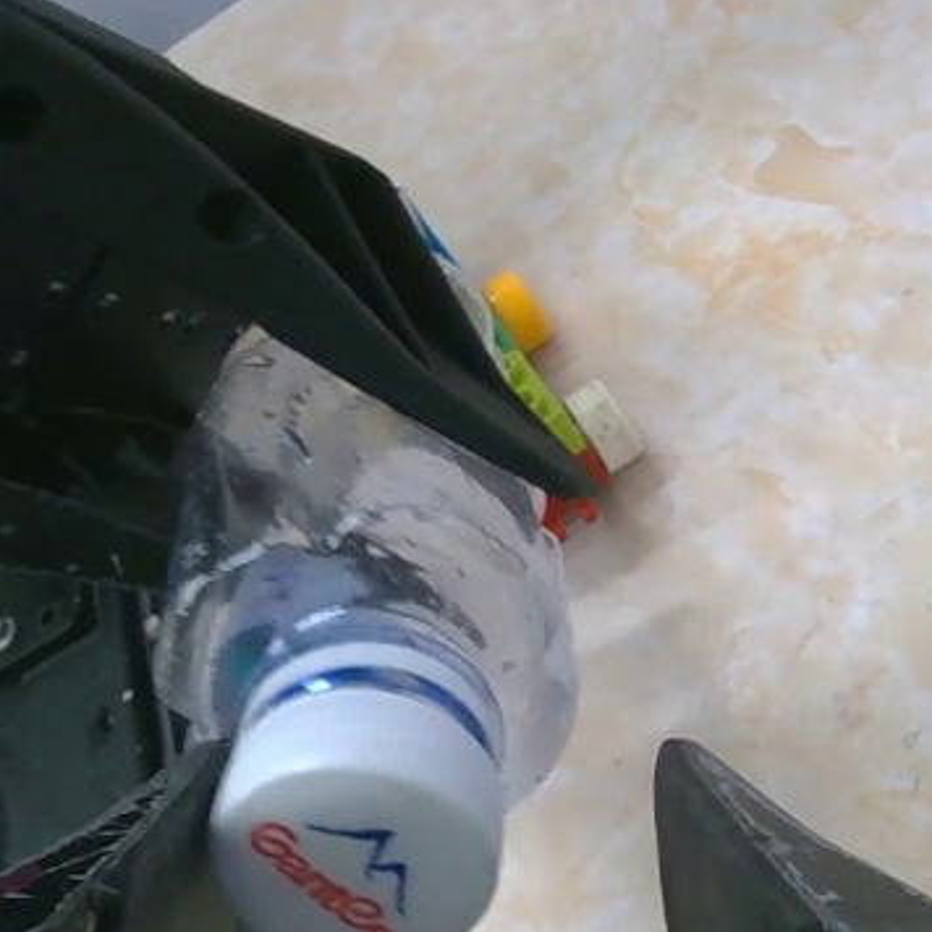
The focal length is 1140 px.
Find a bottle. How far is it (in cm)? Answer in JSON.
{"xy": [362, 629], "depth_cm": 13.4}
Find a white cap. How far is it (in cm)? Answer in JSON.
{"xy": [362, 791], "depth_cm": 11.4}
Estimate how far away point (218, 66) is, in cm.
57.1
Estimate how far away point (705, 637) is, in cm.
31.4
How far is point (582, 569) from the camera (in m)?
0.342
